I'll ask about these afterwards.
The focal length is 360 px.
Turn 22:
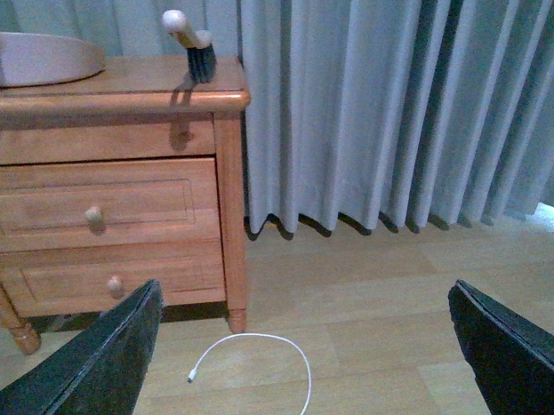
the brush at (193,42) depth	51.0 cm
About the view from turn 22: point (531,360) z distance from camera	7.2 cm
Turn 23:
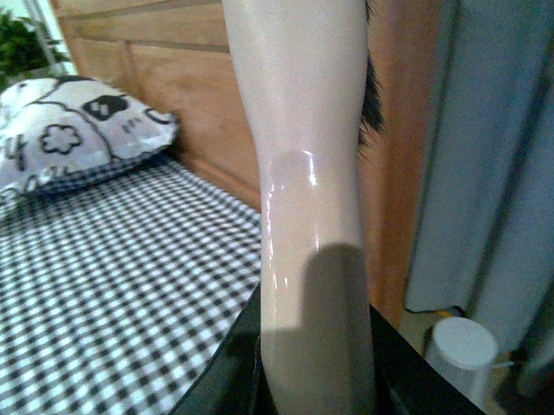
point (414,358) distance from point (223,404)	3.8 cm
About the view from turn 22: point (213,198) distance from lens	56.2 cm
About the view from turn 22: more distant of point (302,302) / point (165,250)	Point (302,302)
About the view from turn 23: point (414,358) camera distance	7.0 cm
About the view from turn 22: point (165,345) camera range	73.6 cm
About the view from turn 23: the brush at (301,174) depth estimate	7.8 cm
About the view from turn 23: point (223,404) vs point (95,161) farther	Point (95,161)
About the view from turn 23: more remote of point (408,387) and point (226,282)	Point (226,282)
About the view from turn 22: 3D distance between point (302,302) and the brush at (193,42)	61.3 cm
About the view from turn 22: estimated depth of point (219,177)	54.1 cm
